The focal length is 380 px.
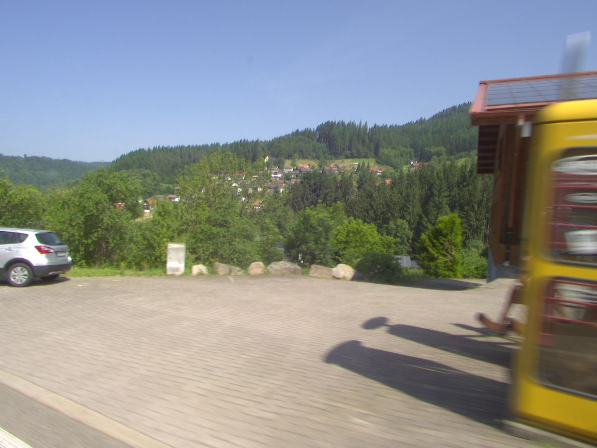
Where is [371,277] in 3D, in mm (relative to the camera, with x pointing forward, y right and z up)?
(19031, 3649, -2608)

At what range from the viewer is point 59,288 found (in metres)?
9.75

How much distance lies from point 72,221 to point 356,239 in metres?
19.1

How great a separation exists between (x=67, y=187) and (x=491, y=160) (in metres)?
29.1

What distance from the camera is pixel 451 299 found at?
1034 cm

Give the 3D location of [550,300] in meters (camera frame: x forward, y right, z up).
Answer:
(4.41, 2.87, -0.84)

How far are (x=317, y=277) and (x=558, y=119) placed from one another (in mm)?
12816

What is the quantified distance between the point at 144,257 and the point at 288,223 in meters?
16.4

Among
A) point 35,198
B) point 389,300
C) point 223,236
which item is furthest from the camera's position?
point 223,236

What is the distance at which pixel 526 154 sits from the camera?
15.0 meters

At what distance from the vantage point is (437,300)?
1005 cm

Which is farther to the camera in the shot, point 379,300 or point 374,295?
point 374,295

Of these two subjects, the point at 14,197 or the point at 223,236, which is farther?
the point at 223,236

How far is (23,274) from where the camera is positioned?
32.8ft

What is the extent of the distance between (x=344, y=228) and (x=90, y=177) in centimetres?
1969

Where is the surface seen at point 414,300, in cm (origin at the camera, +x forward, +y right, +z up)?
(1004, 304, -193)

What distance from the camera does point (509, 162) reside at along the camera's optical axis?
15242 mm

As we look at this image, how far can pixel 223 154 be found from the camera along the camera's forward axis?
33738 mm

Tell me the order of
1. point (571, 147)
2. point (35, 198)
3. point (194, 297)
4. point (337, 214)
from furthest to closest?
point (337, 214) > point (35, 198) > point (194, 297) > point (571, 147)

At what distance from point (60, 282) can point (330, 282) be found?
27.6 ft

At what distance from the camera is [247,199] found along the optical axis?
35780mm

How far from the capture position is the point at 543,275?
2.78 m

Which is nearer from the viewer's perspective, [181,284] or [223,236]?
[181,284]
